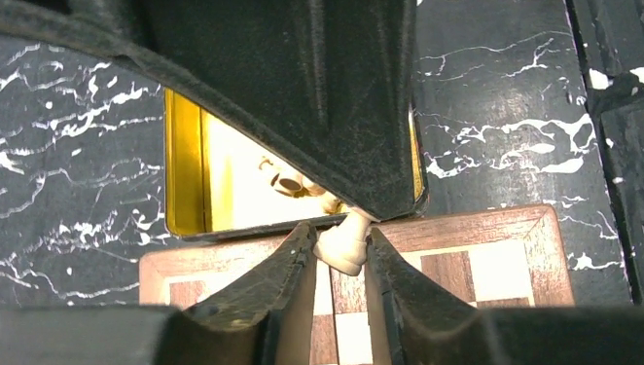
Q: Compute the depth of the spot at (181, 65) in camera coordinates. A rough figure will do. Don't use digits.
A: seventy-eight millimetres
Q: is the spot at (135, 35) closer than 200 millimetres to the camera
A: yes
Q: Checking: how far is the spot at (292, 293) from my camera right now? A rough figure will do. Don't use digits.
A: eighty-five millimetres
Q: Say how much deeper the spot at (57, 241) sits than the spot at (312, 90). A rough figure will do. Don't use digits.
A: two hundred seventy-one millimetres
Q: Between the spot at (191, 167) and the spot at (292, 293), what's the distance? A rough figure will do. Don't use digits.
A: two hundred fifty-four millimetres
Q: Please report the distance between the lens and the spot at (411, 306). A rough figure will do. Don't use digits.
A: seventy-six millimetres
